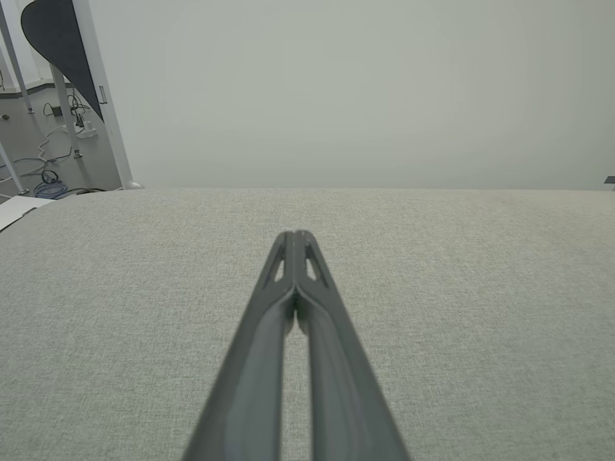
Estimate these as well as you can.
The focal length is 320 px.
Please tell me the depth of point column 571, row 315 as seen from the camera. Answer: About 289 millimeters.
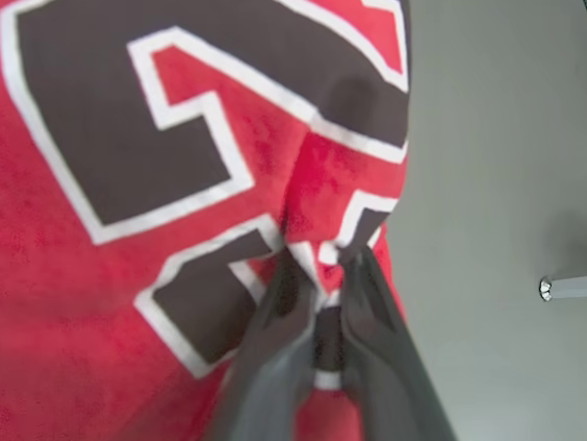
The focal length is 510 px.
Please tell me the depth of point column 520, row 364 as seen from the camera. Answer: About 799 millimeters.
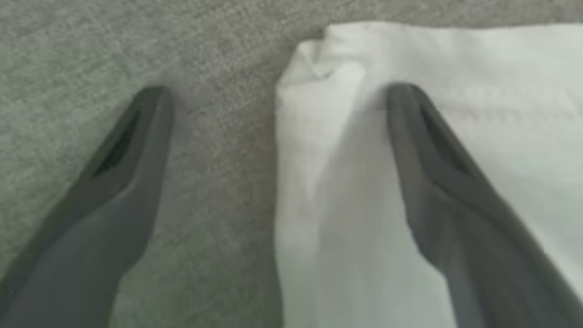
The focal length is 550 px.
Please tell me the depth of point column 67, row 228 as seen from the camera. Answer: About 72 millimeters.
